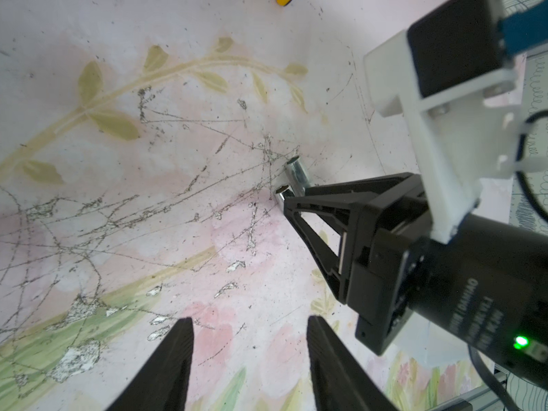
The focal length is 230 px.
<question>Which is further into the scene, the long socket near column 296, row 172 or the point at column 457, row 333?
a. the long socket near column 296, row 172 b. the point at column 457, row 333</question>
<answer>a.</answer>
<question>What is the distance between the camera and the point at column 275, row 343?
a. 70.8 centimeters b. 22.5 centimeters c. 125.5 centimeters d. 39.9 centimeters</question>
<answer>b.</answer>
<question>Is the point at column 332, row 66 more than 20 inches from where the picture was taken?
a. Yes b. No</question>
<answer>b.</answer>
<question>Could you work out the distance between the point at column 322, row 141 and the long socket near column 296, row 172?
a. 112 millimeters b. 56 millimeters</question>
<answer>b.</answer>
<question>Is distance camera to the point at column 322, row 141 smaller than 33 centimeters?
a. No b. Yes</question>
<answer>b.</answer>
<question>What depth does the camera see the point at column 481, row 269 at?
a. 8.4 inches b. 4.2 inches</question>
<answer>b.</answer>
